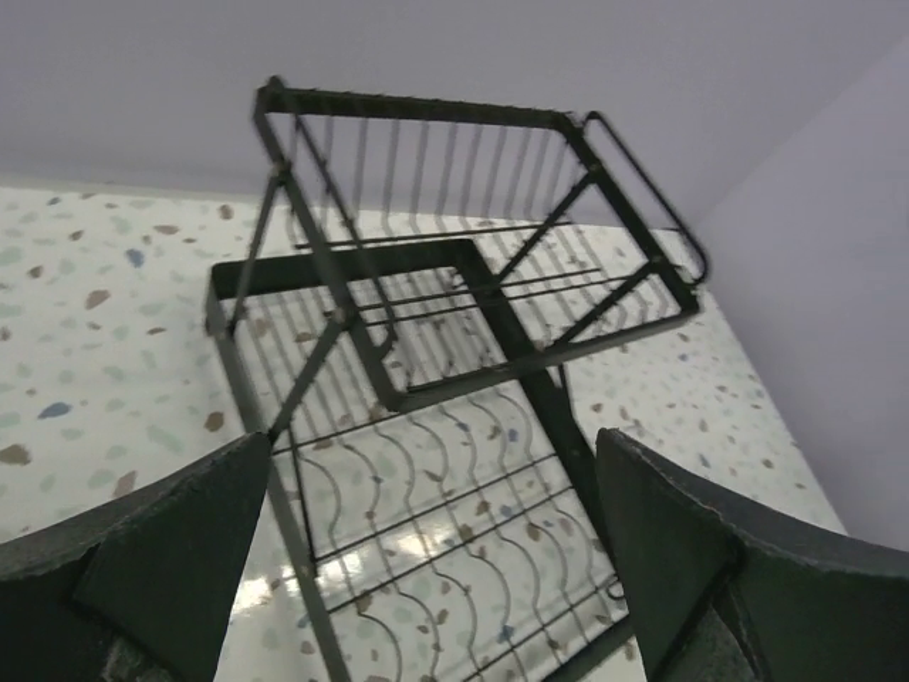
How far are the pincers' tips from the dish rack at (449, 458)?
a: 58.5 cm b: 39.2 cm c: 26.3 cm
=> b
